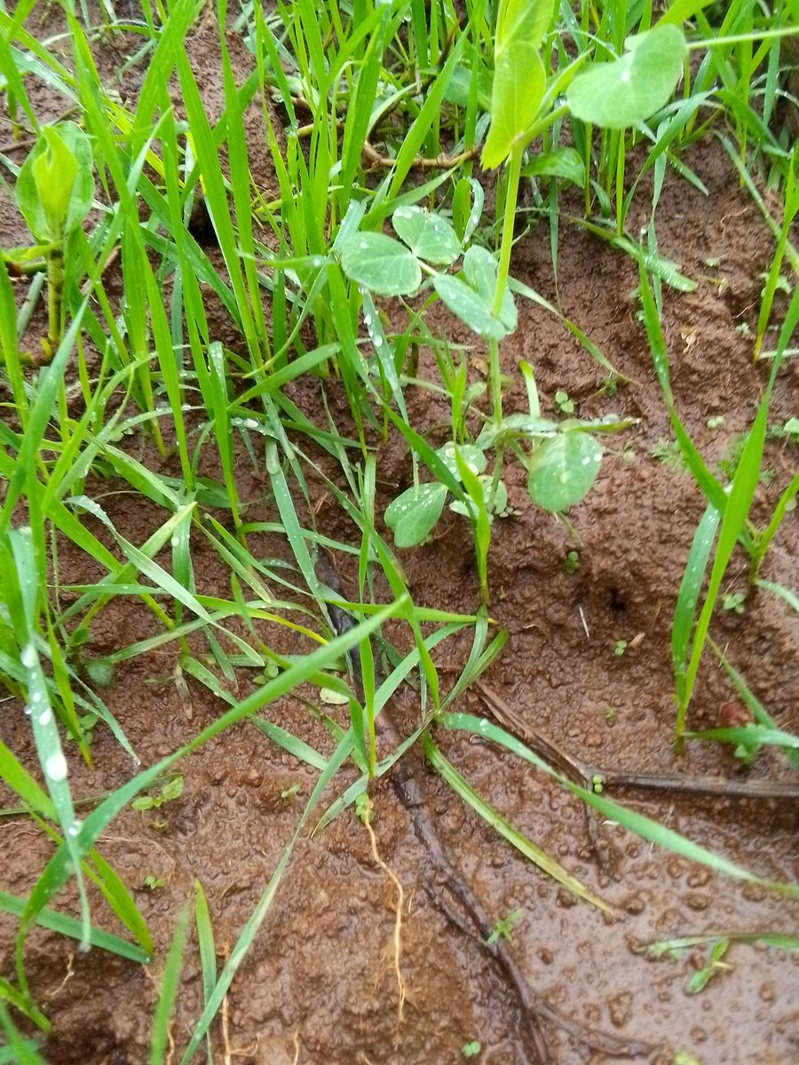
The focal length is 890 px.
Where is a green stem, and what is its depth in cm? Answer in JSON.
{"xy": [502, 272], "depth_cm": 23.1}
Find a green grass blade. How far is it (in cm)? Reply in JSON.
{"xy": [505, 826], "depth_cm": 25.4}
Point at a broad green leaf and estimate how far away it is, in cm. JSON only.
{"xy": [513, 100], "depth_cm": 21.1}
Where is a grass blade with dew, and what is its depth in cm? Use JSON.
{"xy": [148, 777], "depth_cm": 19.2}
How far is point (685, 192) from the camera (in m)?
0.33
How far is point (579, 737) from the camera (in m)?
0.27
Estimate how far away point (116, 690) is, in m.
0.26
